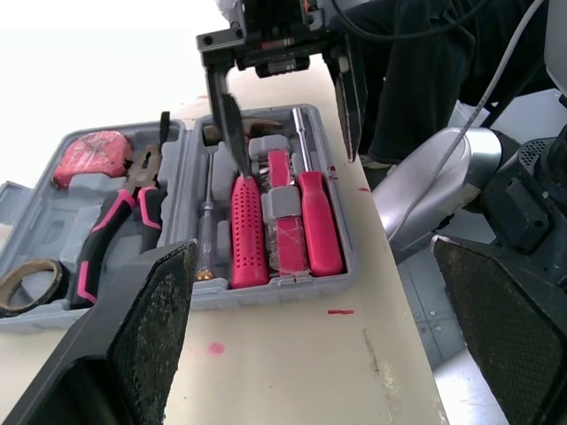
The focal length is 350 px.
Seen from the camera, the red tape measure at (88, 158) lies at a depth of 11.8 in.
Of pixel (423, 117) and the grey tool case at (274, 286), the camera is farther from pixel (423, 117).
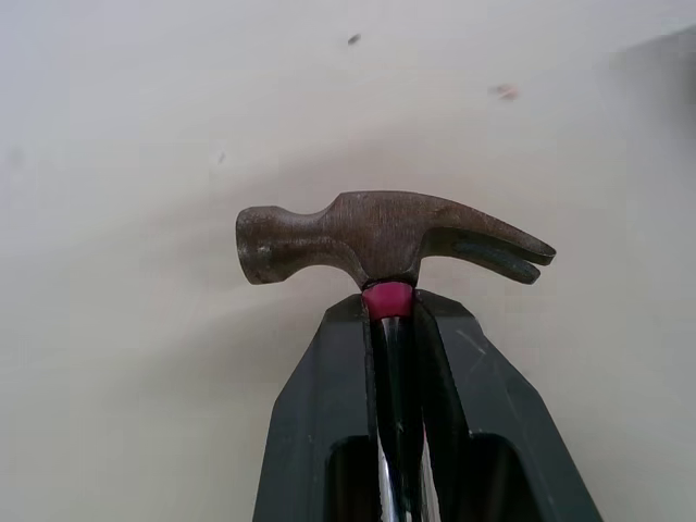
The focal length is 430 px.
Seen from the camera, the hammer at (381, 240) lies at a depth of 3.8 in.
Of pixel (534, 239) and pixel (440, 485), the camera is farther from pixel (534, 239).
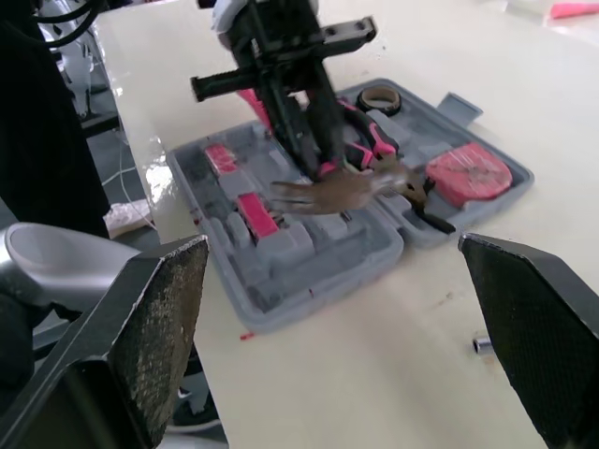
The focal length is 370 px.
Seen from the camera, the red tape measure at (467, 170) lies at a depth of 11.2 in.
Of pixel (281, 45) and pixel (395, 107), the camera is farther from pixel (395, 107).
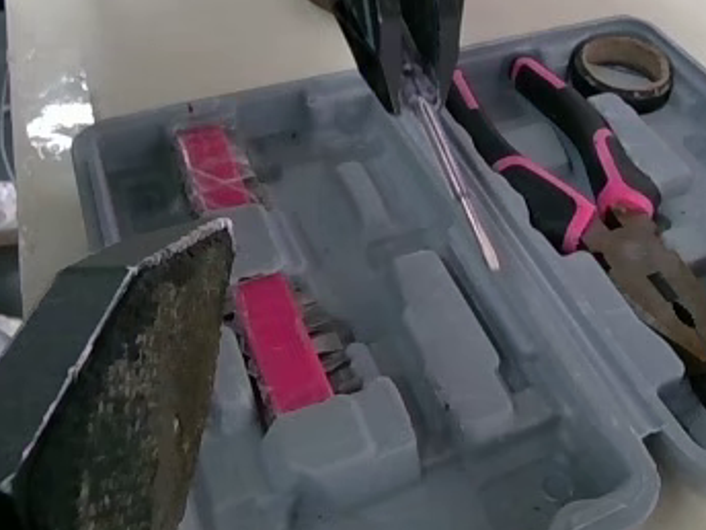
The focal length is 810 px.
Seen from the camera, the tape roll at (622, 64) lies at a depth of 13.2 in.
Of pixel (356, 35) and pixel (308, 491), the camera is farther from pixel (356, 35).
